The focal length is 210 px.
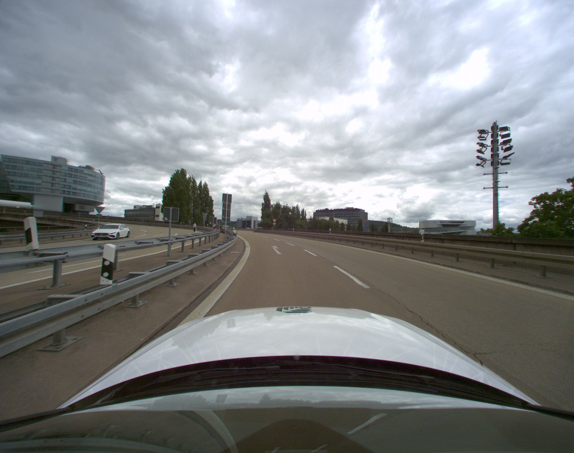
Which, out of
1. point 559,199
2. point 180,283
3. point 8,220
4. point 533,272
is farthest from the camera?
point 8,220

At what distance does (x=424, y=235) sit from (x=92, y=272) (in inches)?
530

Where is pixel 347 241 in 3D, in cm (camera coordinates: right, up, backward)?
(543, -152, -2068)

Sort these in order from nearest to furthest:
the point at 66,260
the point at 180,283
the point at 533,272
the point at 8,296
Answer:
the point at 8,296 → the point at 66,260 → the point at 180,283 → the point at 533,272

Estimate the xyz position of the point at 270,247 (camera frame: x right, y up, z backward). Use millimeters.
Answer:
(-1504, -1636, -15947)

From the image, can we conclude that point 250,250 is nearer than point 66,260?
No

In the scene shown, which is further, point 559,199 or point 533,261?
point 559,199

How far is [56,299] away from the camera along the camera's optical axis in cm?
319

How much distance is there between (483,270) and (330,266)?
15.7ft

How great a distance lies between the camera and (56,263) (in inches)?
151

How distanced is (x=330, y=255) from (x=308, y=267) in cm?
352

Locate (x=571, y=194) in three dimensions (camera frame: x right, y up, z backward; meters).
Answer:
(17.30, 1.88, -13.24)

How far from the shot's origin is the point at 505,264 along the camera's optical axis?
7.61 metres

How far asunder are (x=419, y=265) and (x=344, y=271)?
3.09 m

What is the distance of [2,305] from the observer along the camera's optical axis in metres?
2.99

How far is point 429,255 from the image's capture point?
10.4m

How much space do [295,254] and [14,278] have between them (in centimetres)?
972

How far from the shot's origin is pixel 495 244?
7983mm

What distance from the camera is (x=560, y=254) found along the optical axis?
6.15 meters

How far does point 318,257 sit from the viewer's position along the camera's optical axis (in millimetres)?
10509

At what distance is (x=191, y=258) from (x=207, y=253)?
1302 millimetres

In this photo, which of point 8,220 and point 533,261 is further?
point 8,220

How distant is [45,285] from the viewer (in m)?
3.98
